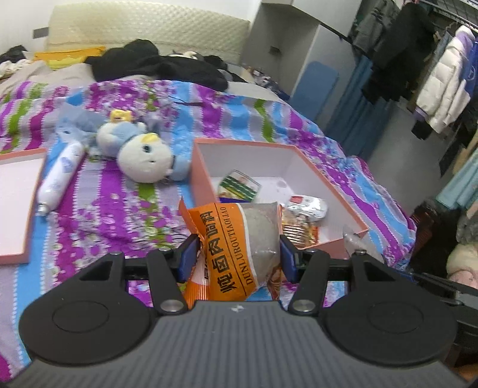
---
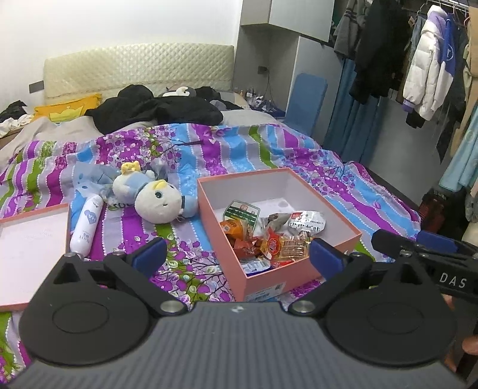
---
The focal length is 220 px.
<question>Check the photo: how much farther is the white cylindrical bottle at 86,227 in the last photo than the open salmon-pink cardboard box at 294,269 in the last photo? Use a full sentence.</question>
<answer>Compared with the open salmon-pink cardboard box at 294,269 in the last photo, the white cylindrical bottle at 86,227 in the last photo is farther from the lens by 8 centimeters.</answer>
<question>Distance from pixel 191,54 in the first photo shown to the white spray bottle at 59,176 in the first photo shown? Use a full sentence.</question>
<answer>The distance of the white spray bottle at 59,176 in the first photo shown from pixel 191,54 in the first photo shown is about 137 centimeters.</answer>
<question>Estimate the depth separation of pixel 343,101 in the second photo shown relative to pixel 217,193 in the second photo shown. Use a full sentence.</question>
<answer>Subtracting the depth of pixel 217,193 in the second photo shown from that of pixel 343,101 in the second photo shown gives 159 centimeters.</answer>
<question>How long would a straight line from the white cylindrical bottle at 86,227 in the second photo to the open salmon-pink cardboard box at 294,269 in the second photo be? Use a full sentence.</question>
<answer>From the white cylindrical bottle at 86,227 in the second photo to the open salmon-pink cardboard box at 294,269 in the second photo it is 51 centimeters.</answer>
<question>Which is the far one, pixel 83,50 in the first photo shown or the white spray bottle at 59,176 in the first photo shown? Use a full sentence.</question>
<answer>Given pixel 83,50 in the first photo shown and the white spray bottle at 59,176 in the first photo shown, the farther one from the lens is pixel 83,50 in the first photo shown.</answer>
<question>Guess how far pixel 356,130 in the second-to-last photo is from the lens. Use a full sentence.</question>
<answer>Pixel 356,130 in the second-to-last photo sits 216 centimeters from the camera.</answer>
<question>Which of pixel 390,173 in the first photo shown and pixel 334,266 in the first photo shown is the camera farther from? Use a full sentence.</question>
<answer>Of the two, pixel 390,173 in the first photo shown and pixel 334,266 in the first photo shown, the farther is pixel 390,173 in the first photo shown.</answer>
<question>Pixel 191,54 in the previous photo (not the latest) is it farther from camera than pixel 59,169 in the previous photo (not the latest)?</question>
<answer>Yes.</answer>
